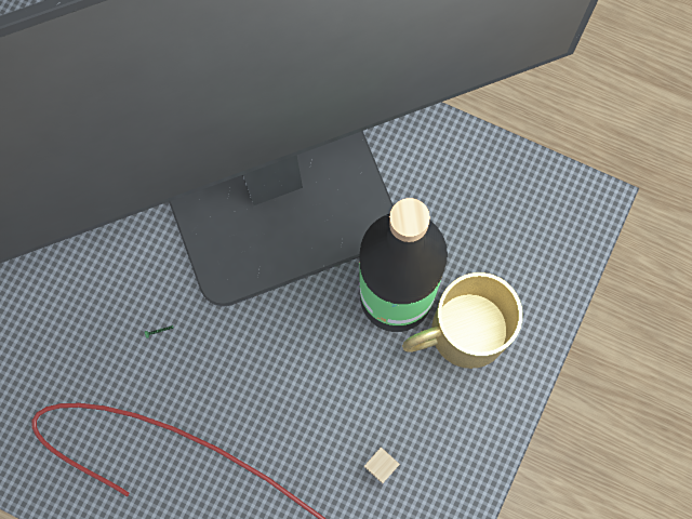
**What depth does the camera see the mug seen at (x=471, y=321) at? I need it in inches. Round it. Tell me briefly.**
The mug seen at (x=471, y=321) sits about 42 inches away.

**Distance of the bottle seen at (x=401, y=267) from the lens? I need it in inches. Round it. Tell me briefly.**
Close to 34 inches.

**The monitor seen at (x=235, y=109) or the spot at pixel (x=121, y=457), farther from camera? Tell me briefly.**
That would be the spot at pixel (x=121, y=457).

